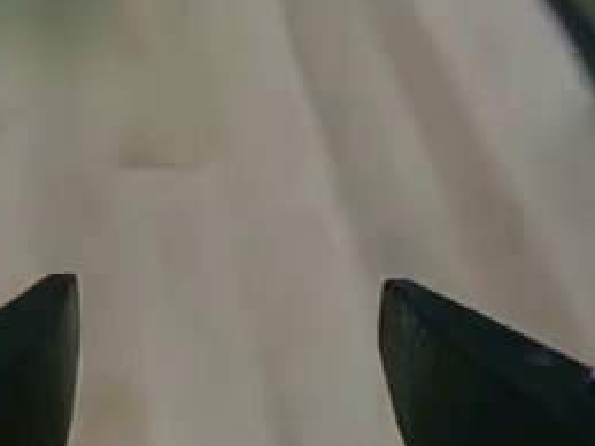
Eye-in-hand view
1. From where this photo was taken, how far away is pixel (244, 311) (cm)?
That's 33.3 centimetres.
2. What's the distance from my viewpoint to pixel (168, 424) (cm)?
I'd say 29.9 centimetres.
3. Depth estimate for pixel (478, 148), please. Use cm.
It's roughly 41.2 centimetres from the lens.
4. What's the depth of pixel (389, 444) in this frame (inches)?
Its depth is about 12.4 inches.
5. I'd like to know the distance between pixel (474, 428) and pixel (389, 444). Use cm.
24.1 centimetres
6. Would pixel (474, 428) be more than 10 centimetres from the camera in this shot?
No.
